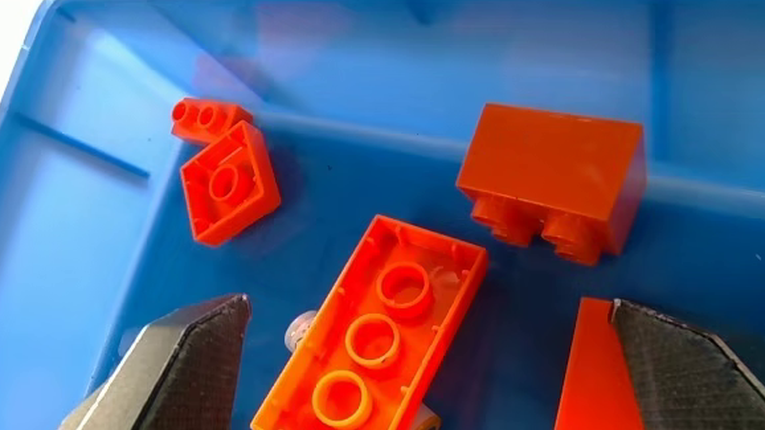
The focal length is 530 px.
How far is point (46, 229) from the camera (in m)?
0.183
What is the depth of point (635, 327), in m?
0.095
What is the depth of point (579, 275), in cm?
12.7
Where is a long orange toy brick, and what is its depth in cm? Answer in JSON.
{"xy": [339, 408], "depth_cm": 13.0}
